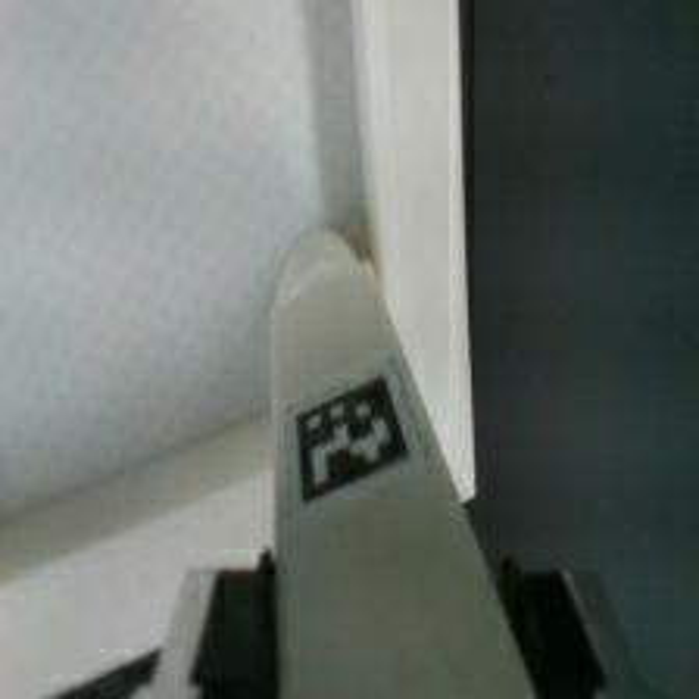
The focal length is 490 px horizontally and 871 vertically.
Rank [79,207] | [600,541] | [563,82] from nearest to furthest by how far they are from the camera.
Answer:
[79,207] < [563,82] < [600,541]

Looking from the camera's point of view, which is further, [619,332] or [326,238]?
[619,332]

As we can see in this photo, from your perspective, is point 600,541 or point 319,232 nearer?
point 319,232

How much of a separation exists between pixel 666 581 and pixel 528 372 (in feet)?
0.356

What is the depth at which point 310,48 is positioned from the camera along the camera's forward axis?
16.4 centimetres

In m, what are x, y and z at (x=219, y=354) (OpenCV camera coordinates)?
(-0.049, 0.002, 0.179)

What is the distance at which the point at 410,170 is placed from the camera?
0.152m

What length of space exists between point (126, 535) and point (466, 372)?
11.7 centimetres

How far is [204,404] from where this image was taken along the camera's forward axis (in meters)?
0.182

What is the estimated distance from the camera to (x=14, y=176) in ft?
0.512

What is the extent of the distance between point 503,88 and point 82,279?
152 millimetres

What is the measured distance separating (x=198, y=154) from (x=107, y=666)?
10.2 centimetres

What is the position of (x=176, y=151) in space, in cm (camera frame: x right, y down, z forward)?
(-5.9, -3.6, 16.3)

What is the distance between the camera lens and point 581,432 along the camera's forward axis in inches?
8.59

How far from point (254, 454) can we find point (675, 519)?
203 millimetres

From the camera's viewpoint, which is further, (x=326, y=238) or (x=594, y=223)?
(x=594, y=223)

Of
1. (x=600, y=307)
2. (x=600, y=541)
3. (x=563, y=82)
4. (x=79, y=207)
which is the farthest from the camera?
(x=600, y=541)

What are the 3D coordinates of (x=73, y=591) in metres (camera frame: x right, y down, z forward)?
(-0.091, 0.045, 0.160)

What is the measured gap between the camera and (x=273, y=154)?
169 mm

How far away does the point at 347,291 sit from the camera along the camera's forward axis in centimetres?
12.0

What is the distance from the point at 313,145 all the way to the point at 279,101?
0.014 metres

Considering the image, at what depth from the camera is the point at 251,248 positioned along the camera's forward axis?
174mm

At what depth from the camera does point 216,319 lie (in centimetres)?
17.7
